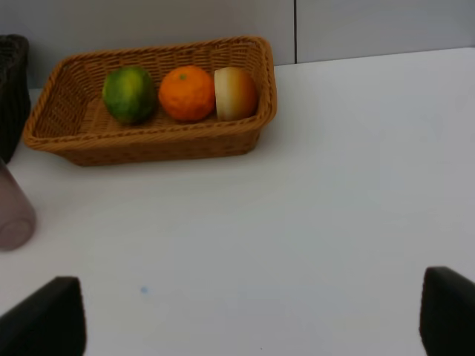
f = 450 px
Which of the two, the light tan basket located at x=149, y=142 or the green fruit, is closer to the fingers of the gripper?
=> The light tan basket.
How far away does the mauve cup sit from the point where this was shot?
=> 413 millimetres.
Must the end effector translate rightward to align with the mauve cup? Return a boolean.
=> False
